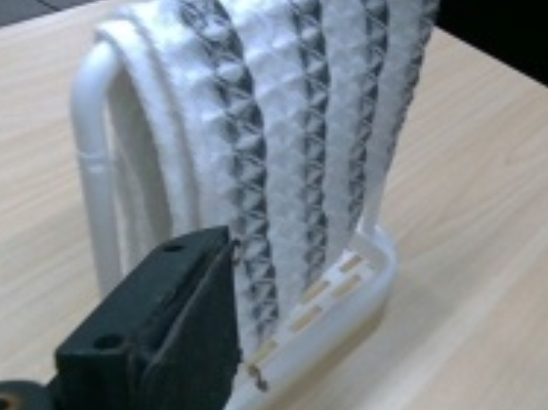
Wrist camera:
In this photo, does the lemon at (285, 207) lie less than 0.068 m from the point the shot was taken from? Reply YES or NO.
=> I can't answer that: there isn't a lemon in the photo.
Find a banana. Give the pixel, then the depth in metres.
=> There isn't a banana in this view.
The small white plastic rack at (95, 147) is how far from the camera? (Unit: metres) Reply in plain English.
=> The camera sees the small white plastic rack at (95, 147) at a depth of 0.168 m.
